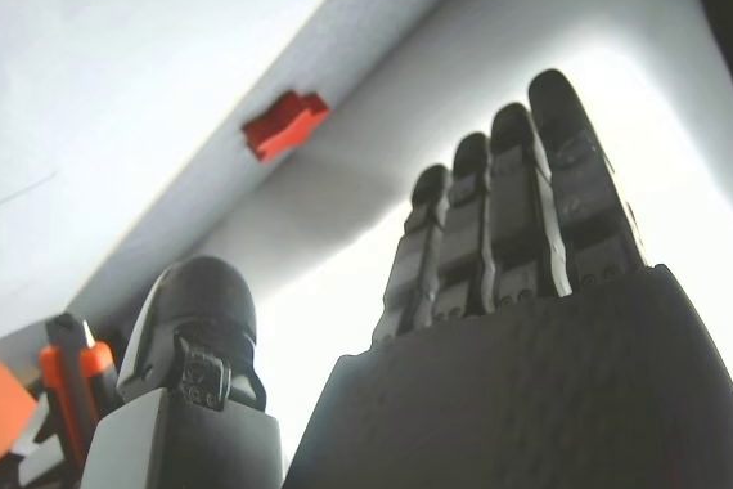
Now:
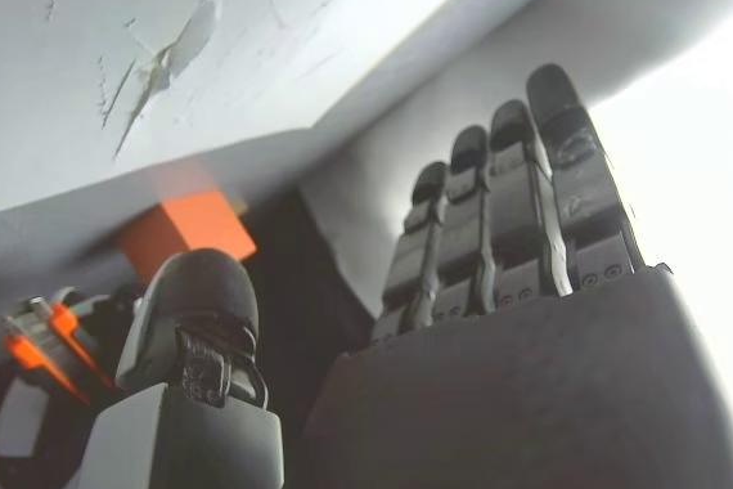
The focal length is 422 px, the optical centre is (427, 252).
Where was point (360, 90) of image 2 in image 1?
[116, 267]
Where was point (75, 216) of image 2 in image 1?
out of view
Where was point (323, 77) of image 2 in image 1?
[37, 291]
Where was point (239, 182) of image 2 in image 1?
[13, 361]
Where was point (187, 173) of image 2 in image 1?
out of view
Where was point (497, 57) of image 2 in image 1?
[271, 203]
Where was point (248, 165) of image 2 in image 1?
[9, 352]
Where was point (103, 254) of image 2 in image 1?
out of view
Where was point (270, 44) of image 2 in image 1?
out of view
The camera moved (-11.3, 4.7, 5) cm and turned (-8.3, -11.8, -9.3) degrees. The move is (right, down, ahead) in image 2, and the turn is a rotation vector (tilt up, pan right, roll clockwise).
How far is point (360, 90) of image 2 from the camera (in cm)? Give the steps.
Match in image 1: (116, 267)
Lens distortion: small
With the camera's turn undone = (116, 267) rotated by (8.3, 11.8, 9.3) degrees = (237, 169)
Disparity in x = 237 - 360 = -123 px
Pixels from centre = 237 - 427 = -190 px
Depth = (focal length * move right - pixels from centre * move ahead) / disparity = (422 * (-11.3) - (-190) * 5) / (-123) = (-4768.6 - (-950)) / (-123) = -3818.6 / (-123) = 31.0 cm
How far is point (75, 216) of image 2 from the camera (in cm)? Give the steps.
Match in image 1: out of view, so can't triangulate
Depth ~ 22.9 cm
